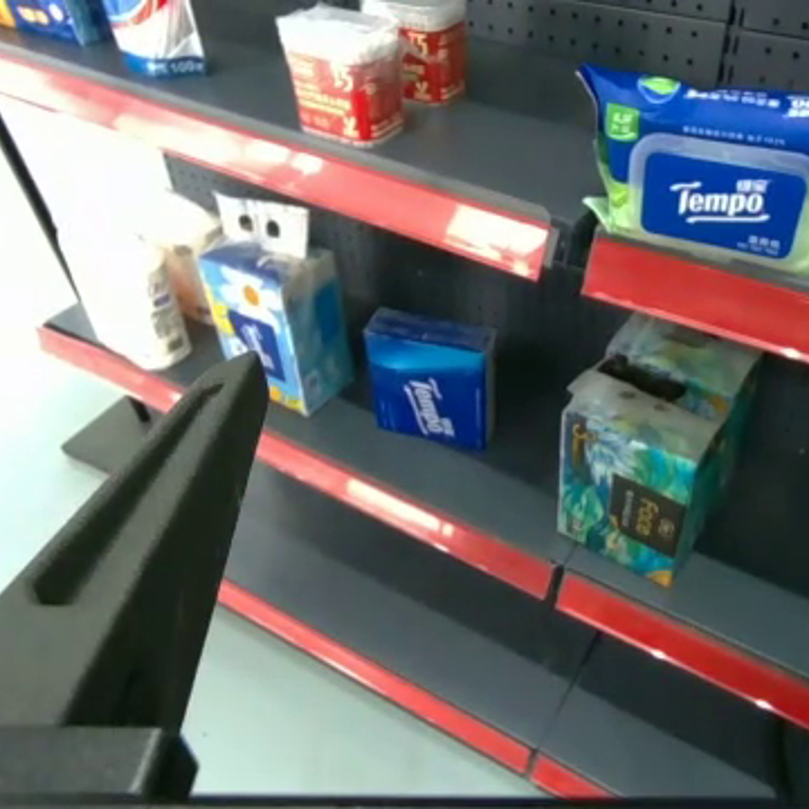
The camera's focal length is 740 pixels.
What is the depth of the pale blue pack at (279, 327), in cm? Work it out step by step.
Physical size ≈ 20.8 cm
Endpoints: (264, 249), (296, 410)
Apparent size = √((296 - 264)² + (410 - 249)²) = 164 px
Distance from the camera = focal length · physical size / apparent size = 740 · 20.8 / 164 = 93.9 cm
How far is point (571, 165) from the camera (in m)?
0.565
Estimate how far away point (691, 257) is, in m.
0.472
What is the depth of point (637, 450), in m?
0.652
